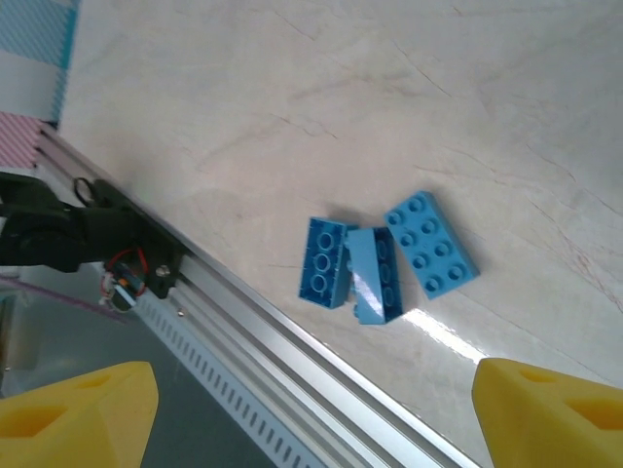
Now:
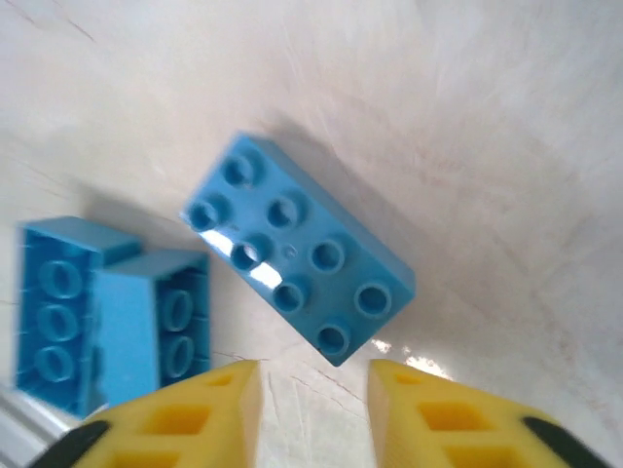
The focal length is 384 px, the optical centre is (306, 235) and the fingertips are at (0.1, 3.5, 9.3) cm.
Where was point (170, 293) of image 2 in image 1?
[379, 241]
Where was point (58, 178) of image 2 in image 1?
[316, 201]
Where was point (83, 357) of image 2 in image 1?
[334, 277]
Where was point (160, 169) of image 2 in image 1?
[367, 191]
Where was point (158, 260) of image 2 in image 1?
[370, 229]
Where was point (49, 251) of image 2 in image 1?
[319, 229]
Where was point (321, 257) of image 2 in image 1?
[437, 250]
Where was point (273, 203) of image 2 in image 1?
[424, 223]
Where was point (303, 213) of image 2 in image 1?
[435, 229]
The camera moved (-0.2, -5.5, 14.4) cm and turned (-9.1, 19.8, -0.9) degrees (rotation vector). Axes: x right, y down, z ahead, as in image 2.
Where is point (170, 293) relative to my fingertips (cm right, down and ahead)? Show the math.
Same point in image 1: (379, 241)
Lens distortion: small
With the camera's turn undone = (379, 241) rotated by (9.1, -19.8, 0.9) degrees = (245, 179)
Shift in y = 179 - 293 = -114 px
Pixels from centre = 179 - 235 = -56 px
Depth = (focal length * move down - pixels from centre * move ahead) / shift = (384 * (-5.5) - (-56) * 14.4) / (-114) = (-2112 - (-806.4)) / (-114) = -1305.6 / (-114) = 11.5 cm
Right of the camera = (x - centre x) * depth / focal length = (170 - 306) * 11.5 / 384 = -4.1 cm
Down from the camera = (y - centre y) * depth / focal length = (293 - 235) * 11.5 / 384 = 1.7 cm
Offset = (right, down, depth) - fingertips = (-4.1, 1.7, 11.5) - (0.1, 3.5, 9.3) = (-4.2, -1.8, 2.2) cm
Is that point where the fingertips would close? no
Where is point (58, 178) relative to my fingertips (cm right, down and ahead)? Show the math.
Same point in image 1: (316, 201)
Lens distortion: small
With the camera's turn undone = (316, 201) rotated by (9.1, -19.8, 0.9) degrees = (178, 133)
Shift in x = 178 - 58 = 120 px
Pixels from centre = 178 - 306 = -128 px
Depth = (focal length * move right - pixels from centre * move ahead) / shift = (384 * (-0.2) - (-128) * 14.4) / 120 = (-76.8 - (-1843.2)) / 120 = 1766.4 / 120 = 14.7 cm
Right of the camera = (x - centre x) * depth / focal length = (58 - 306) * 14.7 / 384 = -9.5 cm
Down from the camera = (y - centre y) * depth / focal length = (178 - 235) * 14.7 / 384 = -2.2 cm
Offset = (right, down, depth) - fingertips = (-9.5, -2.2, 14.7) - (0.1, 3.5, 9.3) = (-9.6, -5.7, 5.4) cm
Is that point where the fingertips would close? no
